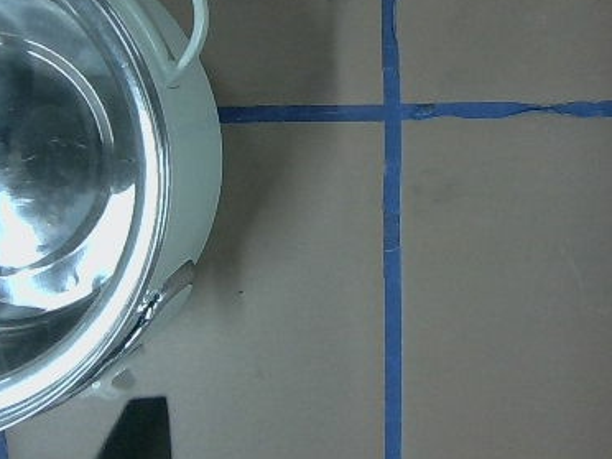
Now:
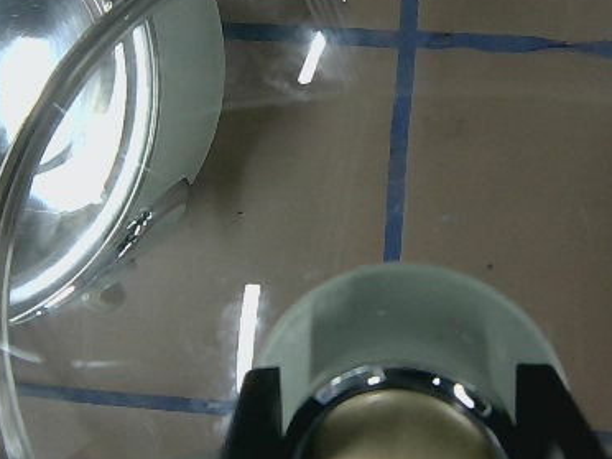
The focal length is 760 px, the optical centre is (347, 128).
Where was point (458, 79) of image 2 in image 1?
[443, 147]
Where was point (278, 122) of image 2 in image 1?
[275, 200]
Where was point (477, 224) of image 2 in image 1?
[474, 286]
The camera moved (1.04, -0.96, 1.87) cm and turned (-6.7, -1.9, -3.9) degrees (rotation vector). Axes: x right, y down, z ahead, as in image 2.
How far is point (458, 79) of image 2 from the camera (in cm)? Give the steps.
Match in image 1: (443, 147)
Lens distortion: small
Without the rotation = (443, 147) rotated by (6.7, 1.9, 3.9) degrees = (471, 65)
Disparity in y = 65 − 79 = -14 px
Pixels from centre = 65 − 128 = -63 px
Depth = (focal length × move down − pixels from centre × move ahead) / disparity = (760 × (-0.96) − (-63) × 1.87) / (-14) = (-729.6 − (-117.81)) / (-14) = -611.79 / (-14) = 43.7 cm
